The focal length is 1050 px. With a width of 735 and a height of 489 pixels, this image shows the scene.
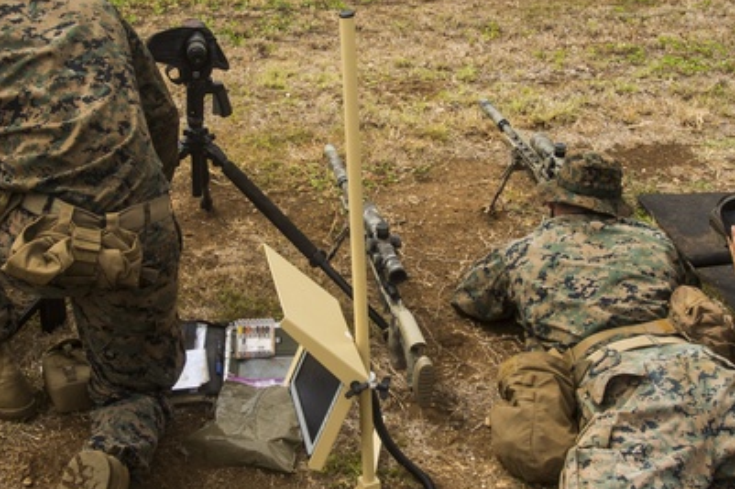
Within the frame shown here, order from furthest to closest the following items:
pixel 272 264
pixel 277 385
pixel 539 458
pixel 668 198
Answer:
1. pixel 668 198
2. pixel 277 385
3. pixel 539 458
4. pixel 272 264

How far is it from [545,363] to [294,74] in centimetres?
474

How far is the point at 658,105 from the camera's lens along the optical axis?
7.57 m

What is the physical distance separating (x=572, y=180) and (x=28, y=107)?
211 centimetres

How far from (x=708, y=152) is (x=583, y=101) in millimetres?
1121

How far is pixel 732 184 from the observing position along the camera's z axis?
251 inches

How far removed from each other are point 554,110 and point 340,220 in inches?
86.2

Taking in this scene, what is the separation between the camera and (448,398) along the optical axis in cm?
446

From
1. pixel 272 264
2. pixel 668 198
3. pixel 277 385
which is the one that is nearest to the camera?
pixel 272 264

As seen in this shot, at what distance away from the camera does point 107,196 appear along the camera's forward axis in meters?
3.99

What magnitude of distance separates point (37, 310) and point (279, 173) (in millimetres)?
1922

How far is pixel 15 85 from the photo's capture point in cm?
400

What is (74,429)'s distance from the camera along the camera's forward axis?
171 inches

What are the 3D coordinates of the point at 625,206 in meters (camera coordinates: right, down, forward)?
(1.11, -0.16, 4.39)

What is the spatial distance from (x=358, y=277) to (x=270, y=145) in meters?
4.09

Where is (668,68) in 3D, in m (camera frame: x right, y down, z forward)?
(2.44, -1.43, 8.28)

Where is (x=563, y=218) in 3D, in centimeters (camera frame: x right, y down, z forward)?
(84, -11, 438)

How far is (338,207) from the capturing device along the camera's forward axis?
610 cm

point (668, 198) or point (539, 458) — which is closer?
point (539, 458)

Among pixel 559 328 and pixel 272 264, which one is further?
pixel 559 328

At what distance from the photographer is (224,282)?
5.37 meters

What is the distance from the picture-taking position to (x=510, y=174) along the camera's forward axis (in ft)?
20.0
